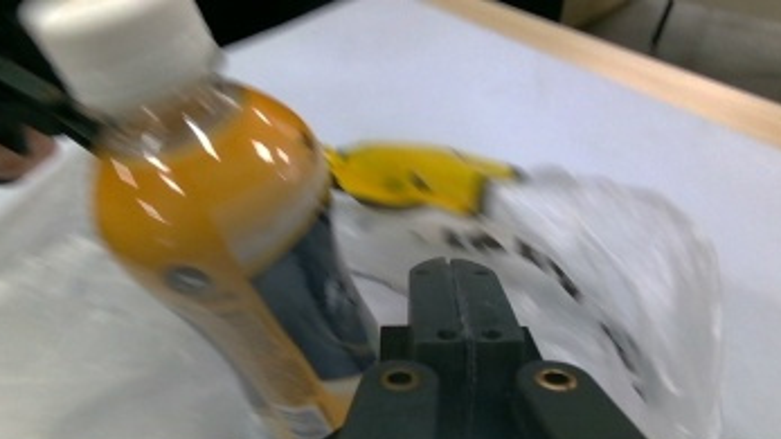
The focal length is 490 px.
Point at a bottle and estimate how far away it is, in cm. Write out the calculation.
Position in the image: (210, 190)
Edge pixels: (125, 265), (295, 115)
Span in the image = sqrt((295 - 125)^2 + (265 - 115)^2) = 227 px
True span: about 5.3 cm
Depth = focal length * true span / span in the image = 490 * 5.3 / 227 = 11.4 cm
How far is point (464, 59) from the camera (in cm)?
38.9
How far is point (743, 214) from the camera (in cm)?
24.2
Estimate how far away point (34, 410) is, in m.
0.234
